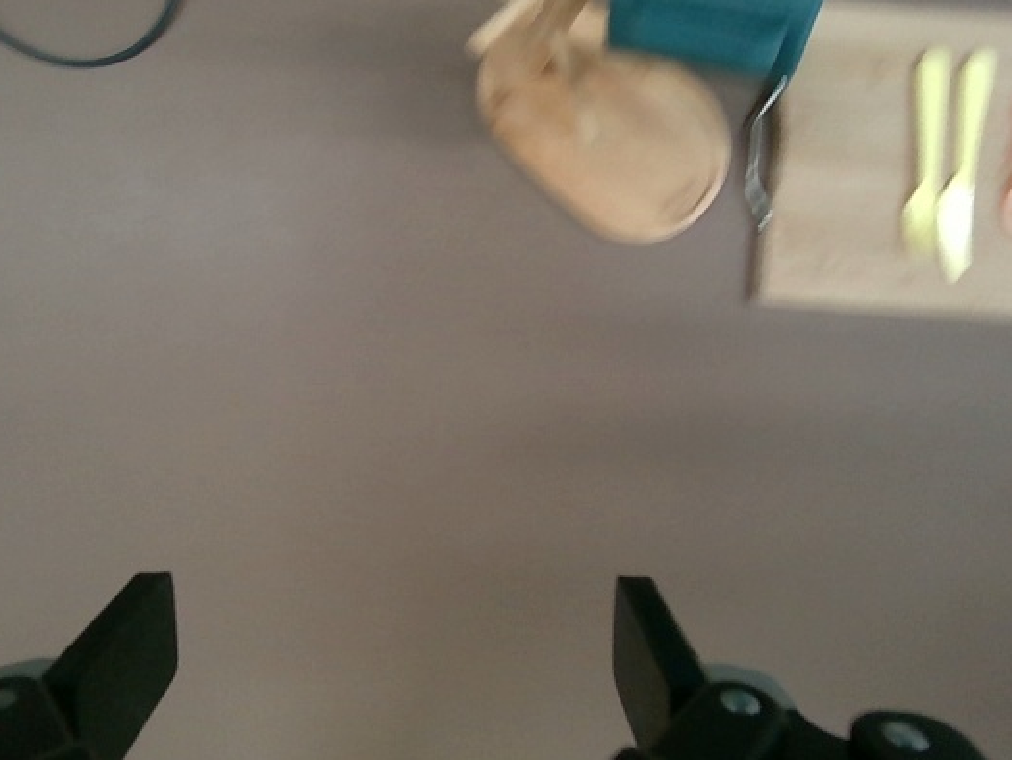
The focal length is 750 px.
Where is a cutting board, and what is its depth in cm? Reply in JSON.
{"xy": [830, 245], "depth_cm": 60.3}
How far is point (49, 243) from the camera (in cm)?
60.0
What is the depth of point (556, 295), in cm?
61.7
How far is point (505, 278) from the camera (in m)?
0.614
